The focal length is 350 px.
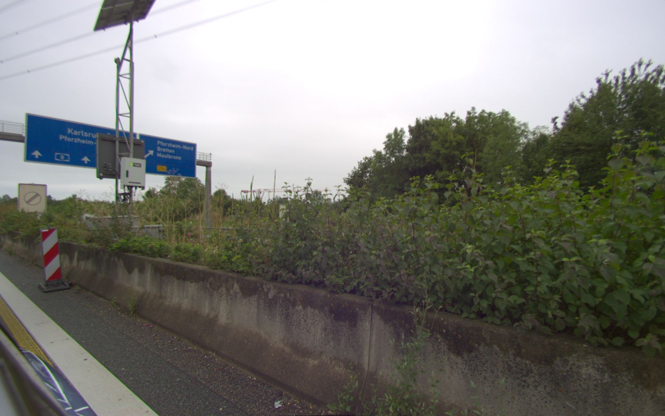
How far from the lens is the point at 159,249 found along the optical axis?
540cm

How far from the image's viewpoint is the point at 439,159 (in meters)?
31.1

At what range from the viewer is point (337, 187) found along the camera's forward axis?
3.02 m

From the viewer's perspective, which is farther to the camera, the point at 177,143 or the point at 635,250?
the point at 177,143

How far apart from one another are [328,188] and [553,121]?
3349 cm

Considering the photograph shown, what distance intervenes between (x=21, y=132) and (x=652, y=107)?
48.7 meters

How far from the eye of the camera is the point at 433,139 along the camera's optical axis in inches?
1375

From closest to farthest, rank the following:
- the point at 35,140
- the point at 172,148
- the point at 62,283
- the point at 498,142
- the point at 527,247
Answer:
the point at 527,247 → the point at 62,283 → the point at 498,142 → the point at 35,140 → the point at 172,148

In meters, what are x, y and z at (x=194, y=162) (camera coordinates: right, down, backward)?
(-16.44, -5.40, -42.78)

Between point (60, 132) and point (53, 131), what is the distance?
503mm

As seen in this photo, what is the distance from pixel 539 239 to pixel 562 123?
108 ft

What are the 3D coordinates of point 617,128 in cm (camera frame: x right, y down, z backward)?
(1715, -453, -2044)

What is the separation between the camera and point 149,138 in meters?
38.8

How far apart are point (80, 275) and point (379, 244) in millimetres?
6665

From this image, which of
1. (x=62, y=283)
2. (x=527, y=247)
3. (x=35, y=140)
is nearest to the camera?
(x=527, y=247)

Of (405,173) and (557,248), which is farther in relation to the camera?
(405,173)

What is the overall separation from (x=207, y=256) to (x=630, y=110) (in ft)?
80.9

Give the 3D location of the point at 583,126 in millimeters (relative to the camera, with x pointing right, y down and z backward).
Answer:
(16775, -5097, -22645)

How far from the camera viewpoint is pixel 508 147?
25.6 metres

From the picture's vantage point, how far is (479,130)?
32.7 meters

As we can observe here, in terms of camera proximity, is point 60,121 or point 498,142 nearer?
point 498,142

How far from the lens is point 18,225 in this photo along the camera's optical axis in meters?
12.6

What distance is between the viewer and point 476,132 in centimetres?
3109
